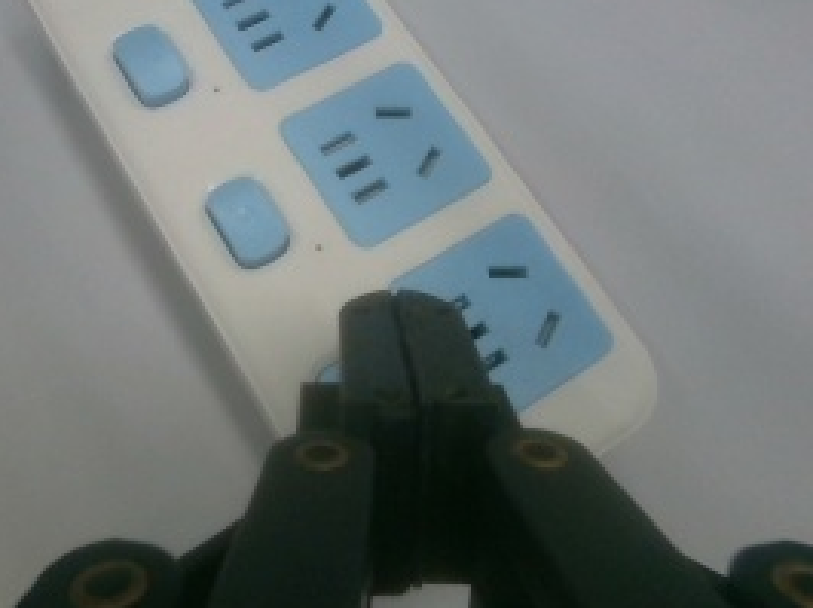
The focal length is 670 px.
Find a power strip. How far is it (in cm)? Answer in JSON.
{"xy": [328, 187], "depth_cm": 13.7}
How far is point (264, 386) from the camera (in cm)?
12.5
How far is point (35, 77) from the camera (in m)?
0.174
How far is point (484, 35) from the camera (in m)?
0.187
